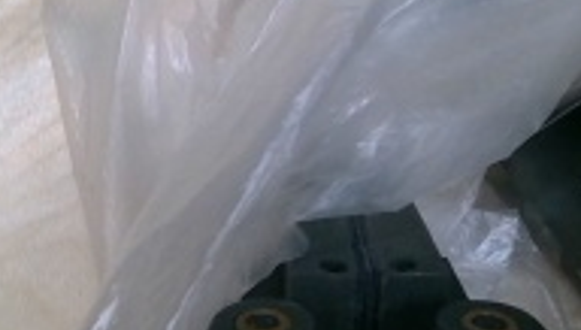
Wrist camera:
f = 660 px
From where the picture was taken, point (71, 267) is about 4.5 inches away.
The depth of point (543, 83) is 3.6 inches.
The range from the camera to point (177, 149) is 4.0 inches.
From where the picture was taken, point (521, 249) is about 4.0 inches away.
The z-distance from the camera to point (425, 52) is 4.0 inches.
